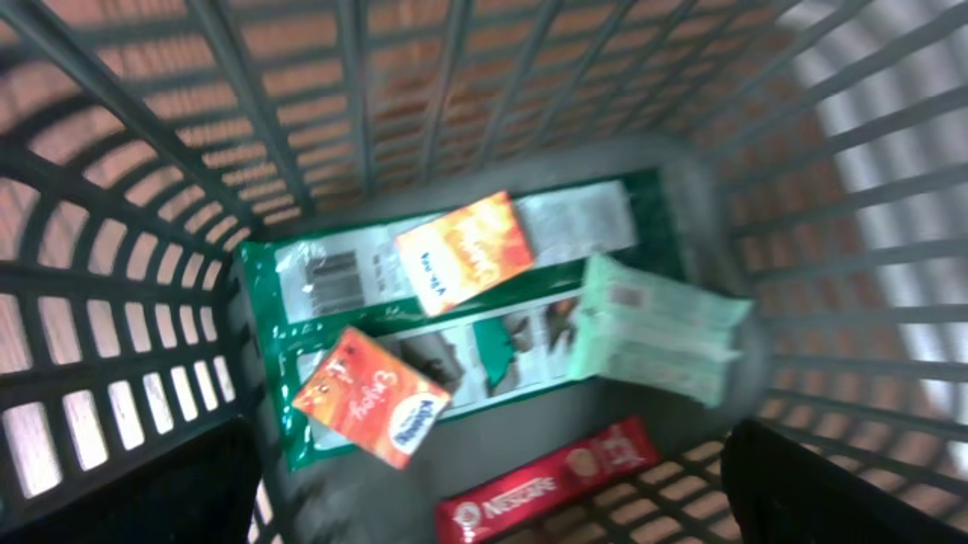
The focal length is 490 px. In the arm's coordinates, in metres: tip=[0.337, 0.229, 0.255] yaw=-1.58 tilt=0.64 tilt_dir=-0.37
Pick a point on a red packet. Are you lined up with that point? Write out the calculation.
Red packet: pixel (368, 395)
Spot straight below the gripper: (398, 375)
Gap right in the picture: about -0.016 m
Gap up in the picture: about -0.011 m
Picture right, in the arm's axes = (cos(yaw), sin(yaw)) = (cos(-1.58), sin(-1.58)) = (-0.009, -1.000)
Picture up, in the arm's axes = (-sin(yaw), cos(yaw)) = (1.000, -0.009)
Move = gap right * picture right + gap up * picture up = -0.016 * (-0.009, -1.000) + (-0.011) * (1.000, -0.009) = (-0.011, 0.016) m
New position = tip + move = (0.337, 0.229) + (-0.011, 0.016) = (0.326, 0.245) m
Length of the move = sqrt((-0.011)^2 + 0.016^2) = 0.019 m
Lined up (within 0.02 m)? 0.019 < 0.02, so yes
